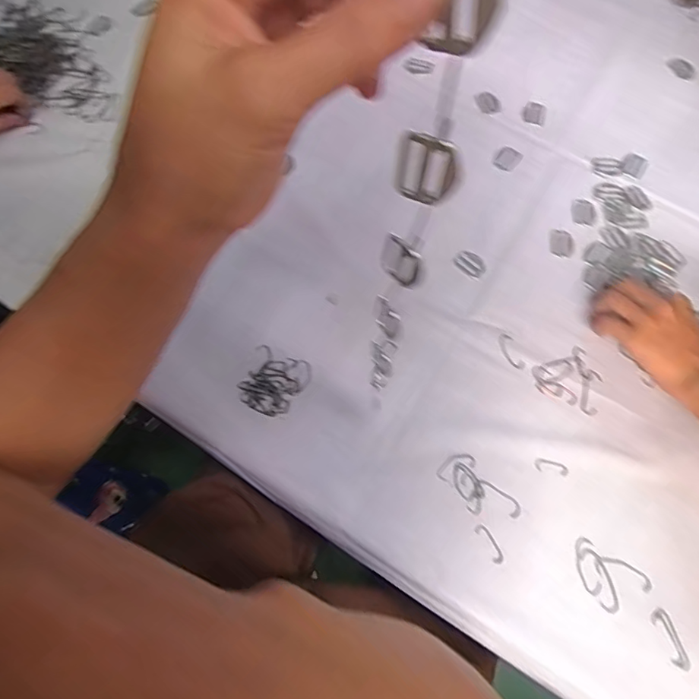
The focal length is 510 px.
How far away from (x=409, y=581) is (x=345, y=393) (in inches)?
7.18

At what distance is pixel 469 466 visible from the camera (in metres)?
0.486

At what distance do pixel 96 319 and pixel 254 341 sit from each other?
12.75 inches

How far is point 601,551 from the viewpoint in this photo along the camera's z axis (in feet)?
1.516

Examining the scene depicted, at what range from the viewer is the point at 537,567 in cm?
46.0

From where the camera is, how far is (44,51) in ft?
1.991

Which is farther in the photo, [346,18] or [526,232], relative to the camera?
[526,232]

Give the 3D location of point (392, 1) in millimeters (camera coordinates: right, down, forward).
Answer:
(11, -92, 135)

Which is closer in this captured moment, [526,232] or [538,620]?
[538,620]

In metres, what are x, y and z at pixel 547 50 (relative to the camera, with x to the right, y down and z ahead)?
(0.246, -0.372, 0.633)

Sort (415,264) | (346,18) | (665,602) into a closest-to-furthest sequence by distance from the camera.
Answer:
(346,18)
(415,264)
(665,602)

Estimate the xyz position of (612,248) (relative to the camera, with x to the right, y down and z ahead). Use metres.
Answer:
(0.288, -0.111, 0.557)

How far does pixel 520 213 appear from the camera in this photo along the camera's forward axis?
57.2cm

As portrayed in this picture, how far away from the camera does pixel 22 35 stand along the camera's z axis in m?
0.639

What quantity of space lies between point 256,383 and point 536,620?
335 millimetres

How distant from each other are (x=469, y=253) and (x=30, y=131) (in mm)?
532

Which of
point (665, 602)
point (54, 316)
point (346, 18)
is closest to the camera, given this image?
point (346, 18)

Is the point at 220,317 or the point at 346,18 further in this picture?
the point at 220,317

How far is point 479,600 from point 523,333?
0.261m

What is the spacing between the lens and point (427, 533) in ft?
1.543

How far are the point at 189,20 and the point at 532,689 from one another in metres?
1.347

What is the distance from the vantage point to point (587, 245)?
559 millimetres

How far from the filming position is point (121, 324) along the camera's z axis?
0.671 feet
